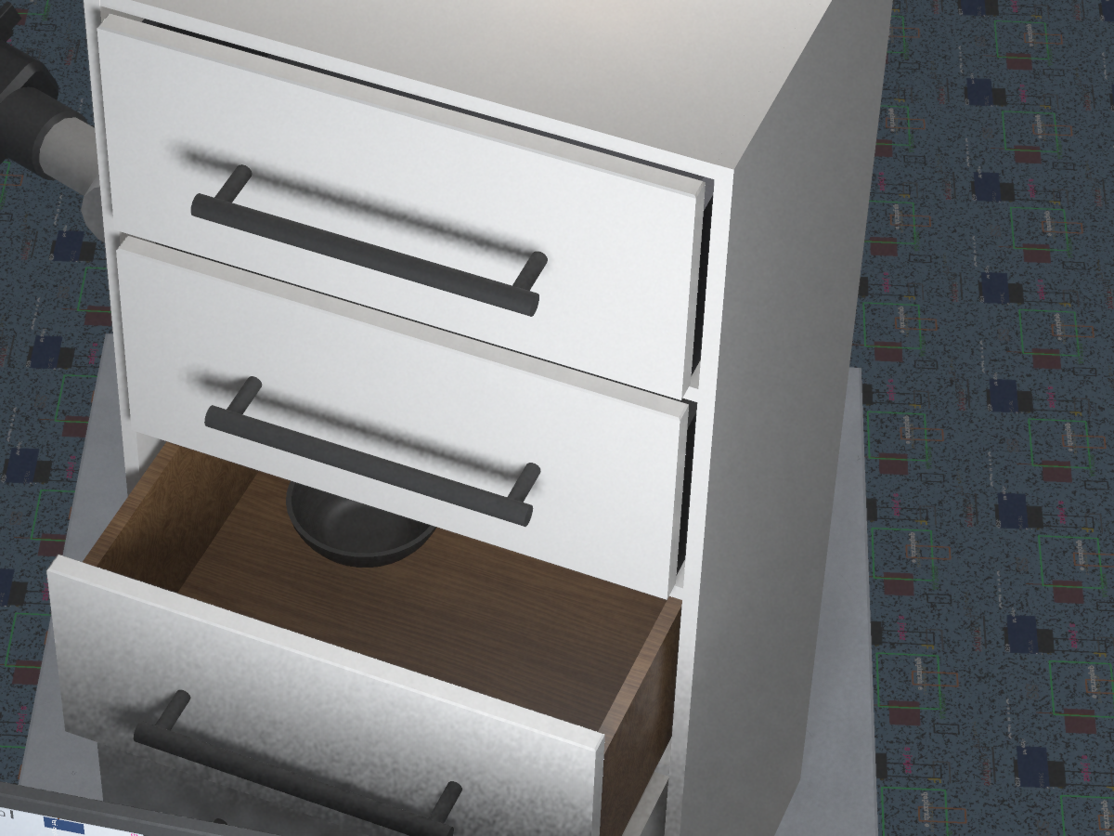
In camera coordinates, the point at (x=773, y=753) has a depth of 2.01 metres.
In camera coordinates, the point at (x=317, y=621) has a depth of 1.84 metres.
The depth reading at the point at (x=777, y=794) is 2.07 metres.
